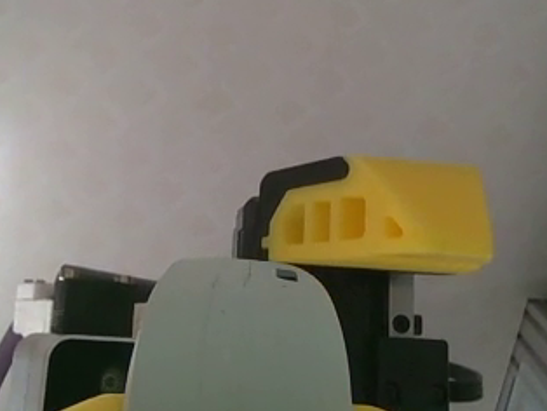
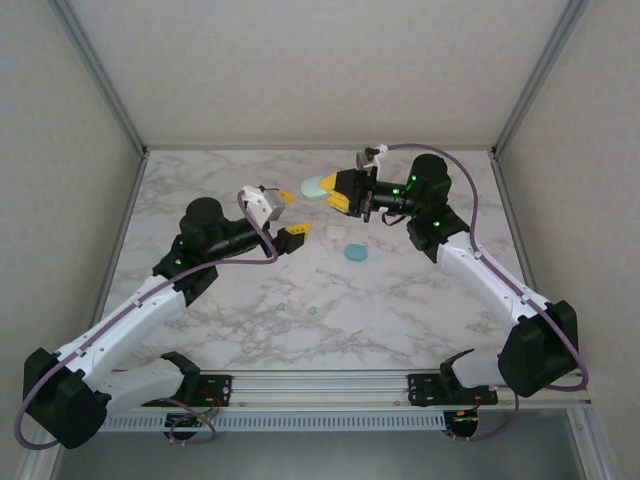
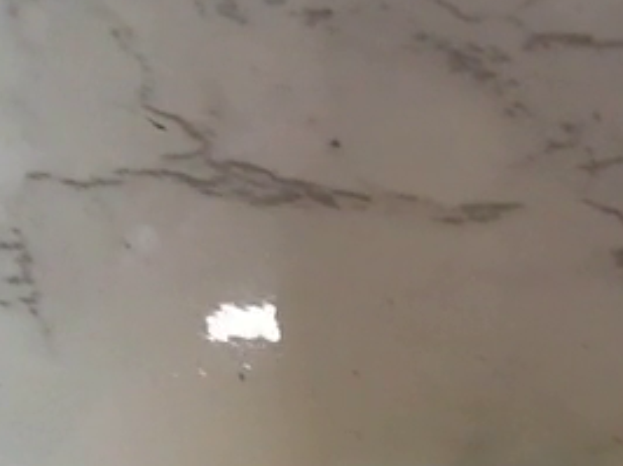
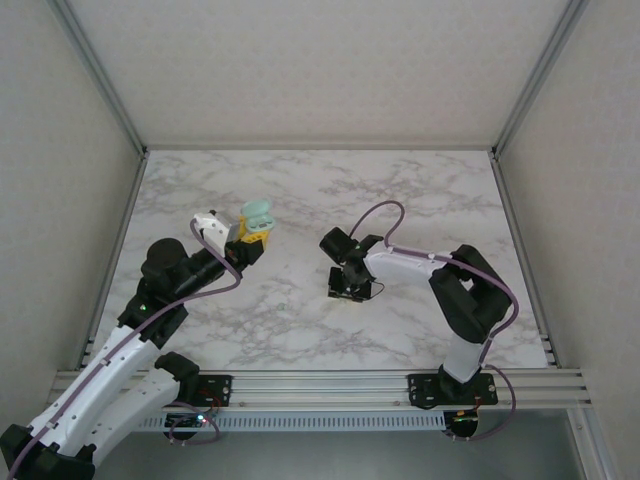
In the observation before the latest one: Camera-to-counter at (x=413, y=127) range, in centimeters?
8.0
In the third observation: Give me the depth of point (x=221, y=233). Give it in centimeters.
9.1
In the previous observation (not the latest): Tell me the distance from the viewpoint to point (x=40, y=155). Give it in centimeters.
9.4
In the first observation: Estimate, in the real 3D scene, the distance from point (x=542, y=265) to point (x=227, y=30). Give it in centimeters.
43.2
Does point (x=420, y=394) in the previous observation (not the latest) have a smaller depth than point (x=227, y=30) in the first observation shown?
Yes
